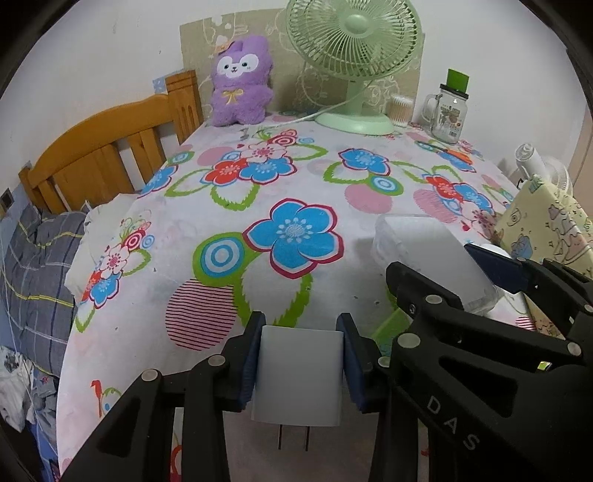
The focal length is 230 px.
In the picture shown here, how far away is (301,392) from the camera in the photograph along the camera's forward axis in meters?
0.09

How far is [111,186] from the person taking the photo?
52.8 cm

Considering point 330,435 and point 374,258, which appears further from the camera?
point 374,258

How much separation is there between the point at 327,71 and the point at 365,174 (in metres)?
0.20

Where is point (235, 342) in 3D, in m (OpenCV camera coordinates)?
(-0.026, 0.034, 0.085)

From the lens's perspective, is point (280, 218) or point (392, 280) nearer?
point (392, 280)

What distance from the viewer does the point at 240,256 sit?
0.18 meters

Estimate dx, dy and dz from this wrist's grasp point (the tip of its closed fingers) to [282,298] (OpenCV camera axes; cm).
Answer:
(-1.1, -0.8, 2.6)

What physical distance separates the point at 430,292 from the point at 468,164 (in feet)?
1.40

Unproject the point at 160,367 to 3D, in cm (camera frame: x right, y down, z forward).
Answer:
(-9.2, 7.2, 11.9)

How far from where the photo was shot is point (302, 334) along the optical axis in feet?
0.32

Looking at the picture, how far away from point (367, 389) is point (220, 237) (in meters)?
0.17

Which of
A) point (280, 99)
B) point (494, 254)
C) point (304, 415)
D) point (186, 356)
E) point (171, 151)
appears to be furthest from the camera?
point (171, 151)

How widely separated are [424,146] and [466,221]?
9.21 inches

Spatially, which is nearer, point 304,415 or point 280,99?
point 304,415

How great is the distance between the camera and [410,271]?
102mm

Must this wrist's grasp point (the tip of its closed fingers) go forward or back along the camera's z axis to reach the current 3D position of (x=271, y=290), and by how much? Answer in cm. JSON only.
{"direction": "forward", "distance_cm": 3.0}

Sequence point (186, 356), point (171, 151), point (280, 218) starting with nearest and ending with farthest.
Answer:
1. point (186, 356)
2. point (280, 218)
3. point (171, 151)

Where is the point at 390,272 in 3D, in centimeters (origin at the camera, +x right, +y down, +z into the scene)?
(5.0, 0.7, 11.8)

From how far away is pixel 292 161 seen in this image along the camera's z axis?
28.5cm

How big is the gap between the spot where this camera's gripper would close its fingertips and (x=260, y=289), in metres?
0.04

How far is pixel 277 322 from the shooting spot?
0.476 ft

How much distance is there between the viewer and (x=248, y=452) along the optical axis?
0.09 m

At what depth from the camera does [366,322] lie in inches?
5.67

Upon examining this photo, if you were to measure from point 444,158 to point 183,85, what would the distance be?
57.4 centimetres

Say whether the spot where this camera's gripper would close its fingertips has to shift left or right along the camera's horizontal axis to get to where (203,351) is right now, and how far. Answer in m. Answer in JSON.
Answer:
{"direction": "left", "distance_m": 0.062}

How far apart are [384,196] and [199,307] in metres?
0.21
